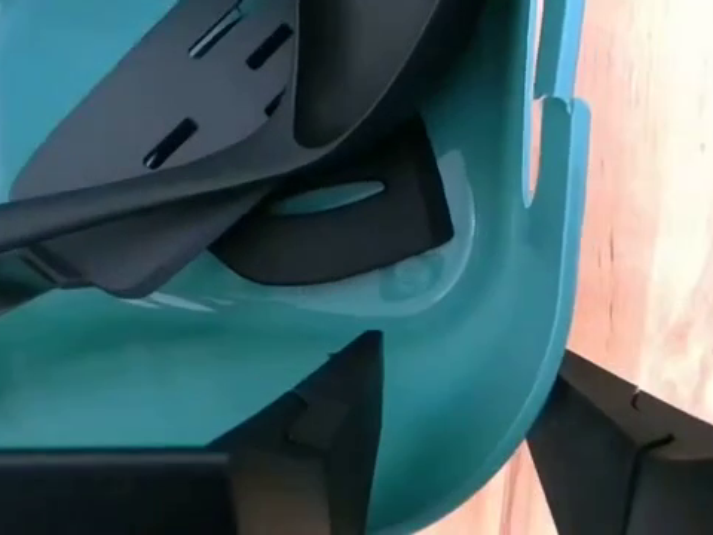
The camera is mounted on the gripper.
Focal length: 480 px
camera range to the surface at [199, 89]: 174 millimeters
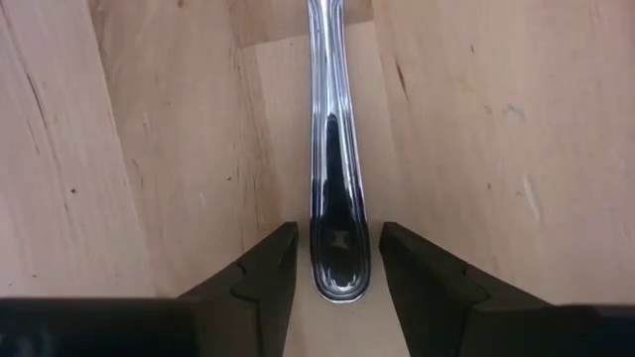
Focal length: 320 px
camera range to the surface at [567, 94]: 98 millimeters
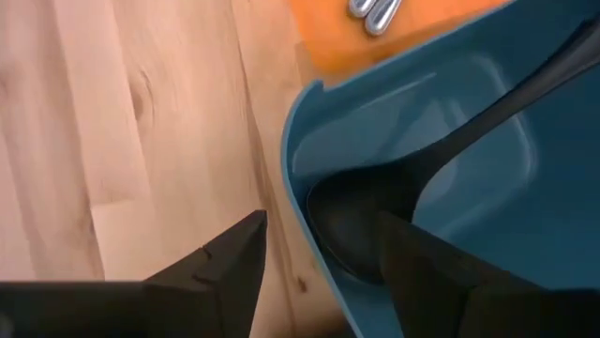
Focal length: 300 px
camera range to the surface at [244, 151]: 251 millimeters
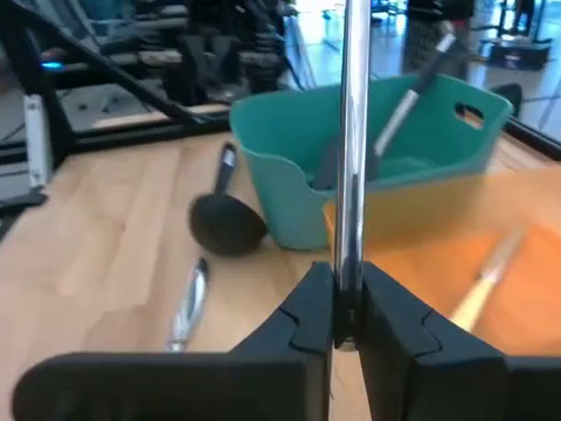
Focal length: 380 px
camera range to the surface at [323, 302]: 77 millimeters
